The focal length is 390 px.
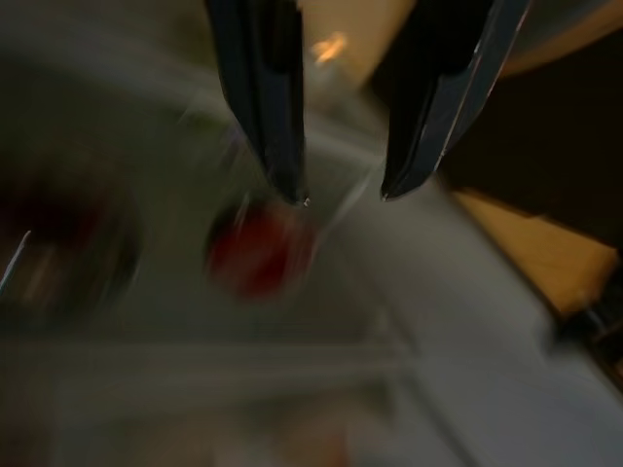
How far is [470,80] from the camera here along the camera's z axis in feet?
0.225

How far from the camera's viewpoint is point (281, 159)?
0.088 meters

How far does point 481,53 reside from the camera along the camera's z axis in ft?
0.216

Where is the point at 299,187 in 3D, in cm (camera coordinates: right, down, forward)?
(-0.3, -1.4, 10.0)

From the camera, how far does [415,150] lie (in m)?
0.084

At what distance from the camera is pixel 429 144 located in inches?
3.21

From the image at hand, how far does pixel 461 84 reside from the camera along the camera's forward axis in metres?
0.069

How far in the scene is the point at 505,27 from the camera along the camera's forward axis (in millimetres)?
63

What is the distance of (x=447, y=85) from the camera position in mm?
70

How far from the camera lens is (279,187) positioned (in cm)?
9.9

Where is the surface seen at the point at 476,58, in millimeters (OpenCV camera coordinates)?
(29, -31, 66)

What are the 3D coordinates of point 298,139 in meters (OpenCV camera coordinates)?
(-0.003, -0.022, 0.086)
